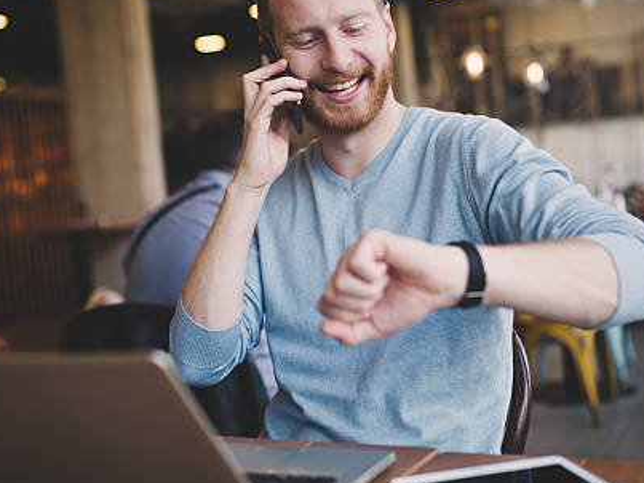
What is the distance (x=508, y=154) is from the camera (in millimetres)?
1297

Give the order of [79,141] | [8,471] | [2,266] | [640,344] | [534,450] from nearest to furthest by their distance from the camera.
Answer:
1. [8,471]
2. [534,450]
3. [640,344]
4. [79,141]
5. [2,266]

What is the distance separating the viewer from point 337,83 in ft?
4.66

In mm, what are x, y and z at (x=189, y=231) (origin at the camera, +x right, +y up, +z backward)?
(-393, 31, -2488)

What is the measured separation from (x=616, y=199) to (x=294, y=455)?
15.9ft

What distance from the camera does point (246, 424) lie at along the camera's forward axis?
1.81 meters

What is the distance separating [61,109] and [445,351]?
10948 mm

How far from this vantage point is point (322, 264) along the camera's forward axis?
141cm

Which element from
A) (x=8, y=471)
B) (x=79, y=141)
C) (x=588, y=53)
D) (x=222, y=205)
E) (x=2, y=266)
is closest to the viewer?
(x=8, y=471)

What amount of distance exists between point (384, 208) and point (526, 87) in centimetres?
1220

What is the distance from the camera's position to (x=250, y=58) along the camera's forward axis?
14.5 meters

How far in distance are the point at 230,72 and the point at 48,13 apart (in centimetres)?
517

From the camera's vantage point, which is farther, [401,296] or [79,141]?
[79,141]

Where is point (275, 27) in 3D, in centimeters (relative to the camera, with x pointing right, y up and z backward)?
(-8, 37, -146)

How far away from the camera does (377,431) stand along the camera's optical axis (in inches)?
51.3

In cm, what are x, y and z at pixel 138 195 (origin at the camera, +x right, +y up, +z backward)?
(-154, 38, -700)

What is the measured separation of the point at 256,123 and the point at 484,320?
49cm

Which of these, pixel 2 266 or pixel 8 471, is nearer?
pixel 8 471

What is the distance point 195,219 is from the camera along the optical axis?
2.49 m

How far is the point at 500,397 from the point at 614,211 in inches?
15.8

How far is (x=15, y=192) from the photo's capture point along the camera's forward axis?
10538 millimetres

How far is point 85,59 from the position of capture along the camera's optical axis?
7041 mm

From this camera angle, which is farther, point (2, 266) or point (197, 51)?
point (197, 51)
